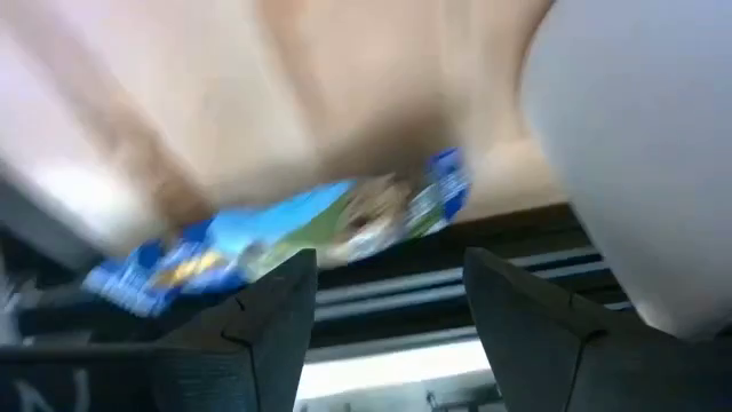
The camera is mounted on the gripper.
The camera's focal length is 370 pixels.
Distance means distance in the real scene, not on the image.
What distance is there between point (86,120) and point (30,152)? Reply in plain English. Just about 0.024 m.
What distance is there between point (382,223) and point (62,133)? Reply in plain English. Just about 0.107 m.
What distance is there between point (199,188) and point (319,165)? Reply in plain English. Just about 0.044 m.
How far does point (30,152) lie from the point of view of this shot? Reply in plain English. It's roughly 0.116 m from the lens.
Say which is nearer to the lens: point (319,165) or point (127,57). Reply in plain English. Point (127,57), it seems.
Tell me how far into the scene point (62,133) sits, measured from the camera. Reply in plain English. About 0.113 m from the camera.
